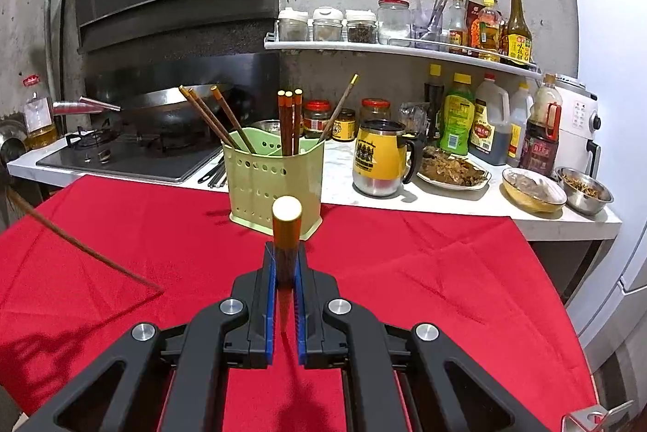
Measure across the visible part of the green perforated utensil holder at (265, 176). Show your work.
Actual size ≈ 14.1 cm
Edge pixels: (228, 182), (321, 185)
Apparent size = √((321 - 228)² + (185 - 182)²) = 93 px
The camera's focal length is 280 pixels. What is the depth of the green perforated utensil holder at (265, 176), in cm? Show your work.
Depth = focal length · actual size / apparent size = 280 · 14.1 / 93 = 42.5 cm
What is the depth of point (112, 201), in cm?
51.4
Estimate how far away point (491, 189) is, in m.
0.54
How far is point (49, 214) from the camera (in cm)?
45.7
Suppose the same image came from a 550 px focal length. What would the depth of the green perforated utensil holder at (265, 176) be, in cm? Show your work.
Depth = focal length · actual size / apparent size = 550 · 14.1 / 93 = 83.4 cm
